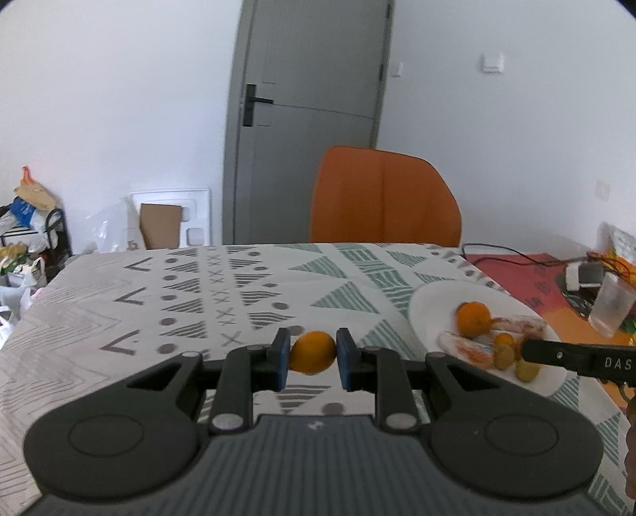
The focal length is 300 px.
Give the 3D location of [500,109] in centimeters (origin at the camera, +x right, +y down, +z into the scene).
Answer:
(68.0, -57.3, 81.8)

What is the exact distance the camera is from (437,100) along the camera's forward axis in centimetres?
112.9

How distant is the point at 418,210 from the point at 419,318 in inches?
23.64

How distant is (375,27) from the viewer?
131.8 cm

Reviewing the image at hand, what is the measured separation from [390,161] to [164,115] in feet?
3.918

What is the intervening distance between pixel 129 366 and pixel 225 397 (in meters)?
0.210

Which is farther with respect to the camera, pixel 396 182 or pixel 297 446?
pixel 396 182

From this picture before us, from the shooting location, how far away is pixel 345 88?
146.9 centimetres

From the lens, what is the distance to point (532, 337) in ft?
0.862

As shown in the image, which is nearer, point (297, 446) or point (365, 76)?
point (297, 446)

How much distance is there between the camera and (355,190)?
734mm

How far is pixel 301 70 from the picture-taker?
1.352 meters

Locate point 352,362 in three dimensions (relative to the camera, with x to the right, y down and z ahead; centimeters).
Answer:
(1.3, 3.5, 10.3)

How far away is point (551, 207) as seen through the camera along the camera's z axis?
0.699 meters

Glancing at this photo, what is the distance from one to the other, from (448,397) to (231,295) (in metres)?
0.301

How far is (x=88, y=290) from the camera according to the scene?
0.978 feet

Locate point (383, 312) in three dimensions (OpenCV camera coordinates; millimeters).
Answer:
(81, 56, 341)

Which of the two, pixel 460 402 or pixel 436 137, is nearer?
pixel 460 402

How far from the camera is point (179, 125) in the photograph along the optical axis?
4.273ft

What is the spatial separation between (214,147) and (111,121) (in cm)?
62.2

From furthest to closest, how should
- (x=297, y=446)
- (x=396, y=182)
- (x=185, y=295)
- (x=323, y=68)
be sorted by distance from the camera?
(x=323, y=68) > (x=396, y=182) > (x=185, y=295) > (x=297, y=446)

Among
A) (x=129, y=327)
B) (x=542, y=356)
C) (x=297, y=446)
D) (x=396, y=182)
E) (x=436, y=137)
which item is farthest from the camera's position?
(x=436, y=137)

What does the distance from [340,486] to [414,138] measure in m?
1.545
